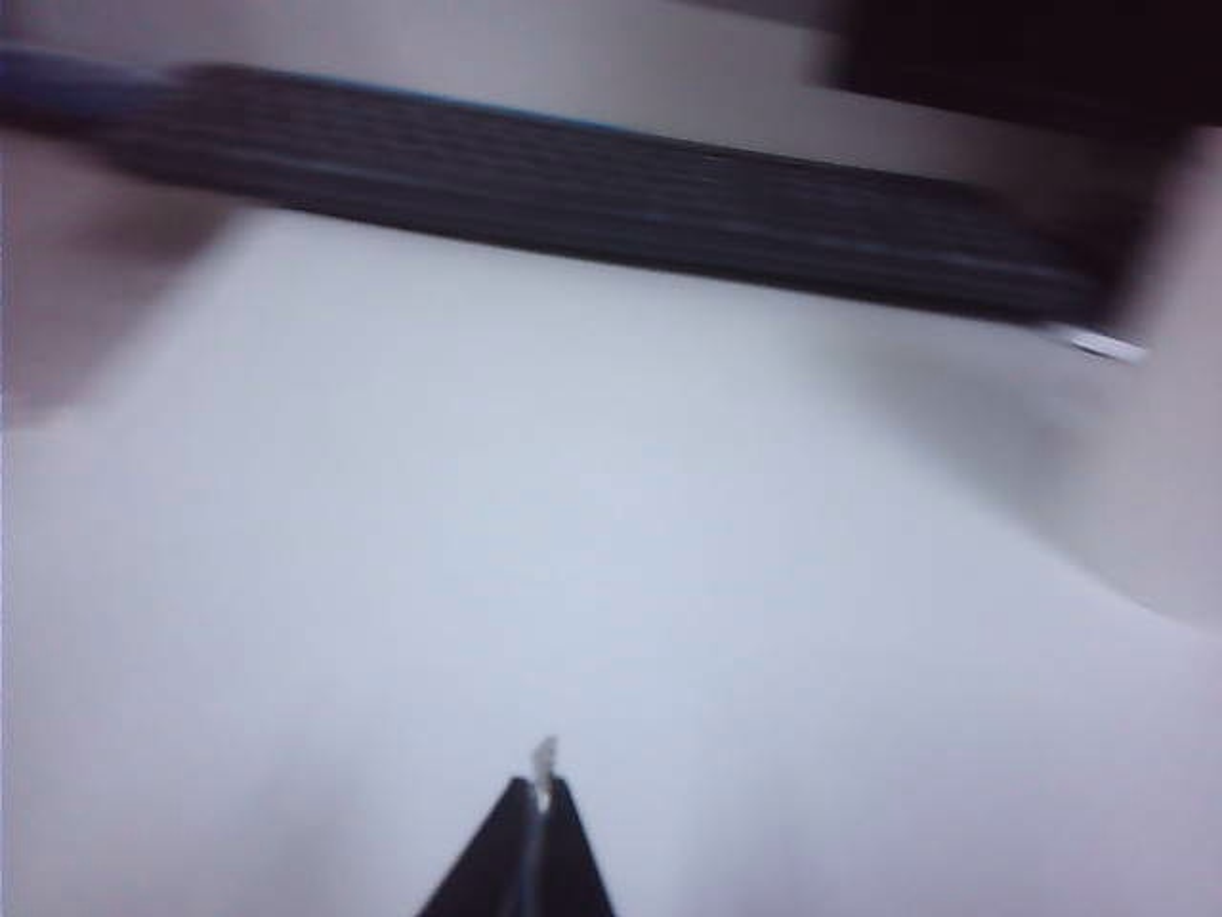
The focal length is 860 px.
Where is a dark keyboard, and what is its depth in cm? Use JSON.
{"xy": [337, 148], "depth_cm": 38.3}
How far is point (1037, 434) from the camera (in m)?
0.340
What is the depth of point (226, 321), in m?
0.301
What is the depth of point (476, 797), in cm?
17.9
